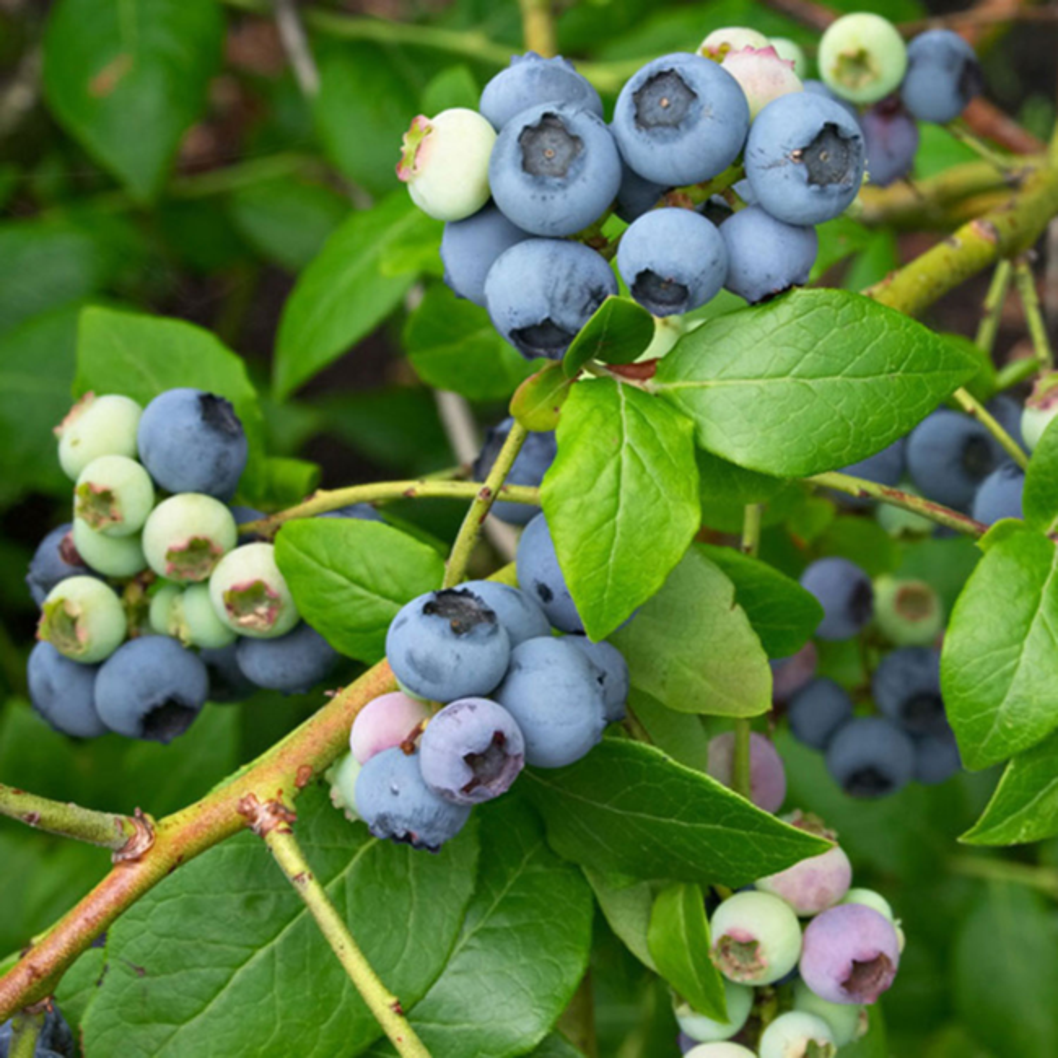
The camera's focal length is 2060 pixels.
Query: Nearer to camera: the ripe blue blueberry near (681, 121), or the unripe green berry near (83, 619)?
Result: The ripe blue blueberry
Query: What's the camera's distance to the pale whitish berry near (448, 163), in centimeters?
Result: Approx. 23.6 centimeters
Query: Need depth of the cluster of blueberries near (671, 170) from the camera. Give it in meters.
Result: Approx. 0.233 meters
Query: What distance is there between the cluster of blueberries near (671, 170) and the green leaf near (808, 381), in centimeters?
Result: Approx. 2.9 centimeters
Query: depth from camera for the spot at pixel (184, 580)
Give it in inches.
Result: Approx. 11.1 inches
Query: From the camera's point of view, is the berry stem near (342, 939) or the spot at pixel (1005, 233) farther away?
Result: The spot at pixel (1005, 233)
